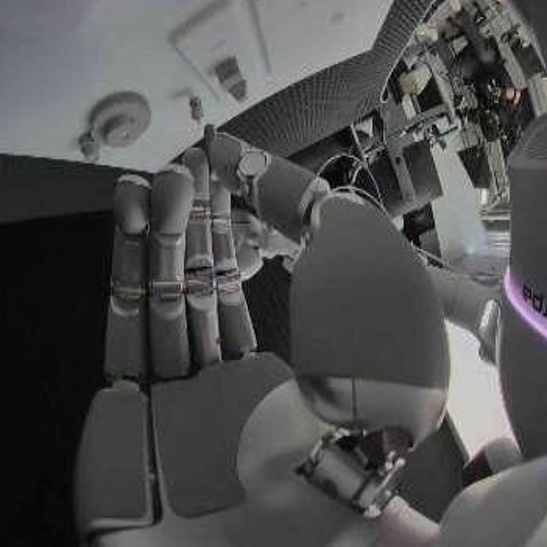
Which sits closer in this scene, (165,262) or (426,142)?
(165,262)

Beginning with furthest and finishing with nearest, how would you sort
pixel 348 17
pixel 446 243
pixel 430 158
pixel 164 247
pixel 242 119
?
pixel 446 243
pixel 430 158
pixel 242 119
pixel 348 17
pixel 164 247

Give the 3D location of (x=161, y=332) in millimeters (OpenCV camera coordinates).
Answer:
(-49, 22, 84)

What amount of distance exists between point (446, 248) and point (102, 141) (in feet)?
11.42

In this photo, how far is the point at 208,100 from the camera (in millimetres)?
202

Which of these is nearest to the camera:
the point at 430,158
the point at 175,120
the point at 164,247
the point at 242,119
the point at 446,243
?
the point at 164,247

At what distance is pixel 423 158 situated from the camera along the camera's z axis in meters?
0.96

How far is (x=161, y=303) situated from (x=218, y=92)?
0.660 feet

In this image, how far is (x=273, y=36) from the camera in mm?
145

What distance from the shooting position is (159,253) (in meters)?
0.09

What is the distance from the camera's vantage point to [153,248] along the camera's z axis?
8.6 centimetres

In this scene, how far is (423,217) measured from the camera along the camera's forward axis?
7.977ft

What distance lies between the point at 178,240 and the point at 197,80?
162mm

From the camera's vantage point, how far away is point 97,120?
12.1 cm

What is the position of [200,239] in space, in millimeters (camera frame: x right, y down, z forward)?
(-38, -14, 102)

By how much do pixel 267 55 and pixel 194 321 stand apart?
21.6 cm

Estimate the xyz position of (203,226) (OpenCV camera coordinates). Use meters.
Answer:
(-0.037, -0.019, 0.104)

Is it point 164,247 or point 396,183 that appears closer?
point 164,247

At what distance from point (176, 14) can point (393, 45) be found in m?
0.34

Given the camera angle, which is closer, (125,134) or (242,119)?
(125,134)

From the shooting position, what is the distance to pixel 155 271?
85 millimetres

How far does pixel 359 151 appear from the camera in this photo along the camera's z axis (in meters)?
1.00
